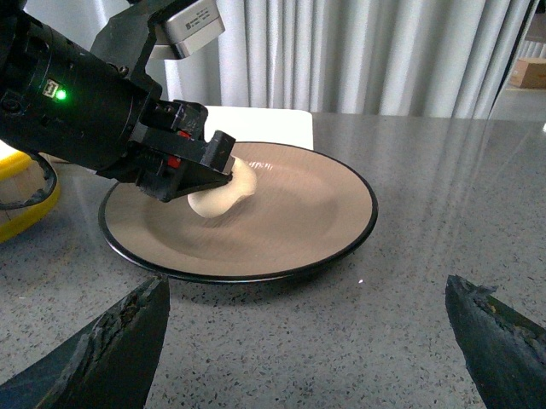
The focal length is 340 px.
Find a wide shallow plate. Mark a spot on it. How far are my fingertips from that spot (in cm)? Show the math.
Where the fingertips would meet: pixel (300, 284), depth ≈ 10.0 cm
Wide shallow plate: pixel (310, 213), depth ≈ 31.5 cm
Ahead = object depth − fingertip depth = 31.5 − 10.0 = 21.5 cm
Right of the fingertips ≈ 2.6 cm
Down from the fingertips ≈ -1.8 cm
Total distance = √(ahead² + right² + down²) = √(21.5² + 2.6² + (-1.8)²) = 21.7 cm
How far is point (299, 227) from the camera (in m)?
0.311
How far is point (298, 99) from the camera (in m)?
0.701
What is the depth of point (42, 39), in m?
0.159
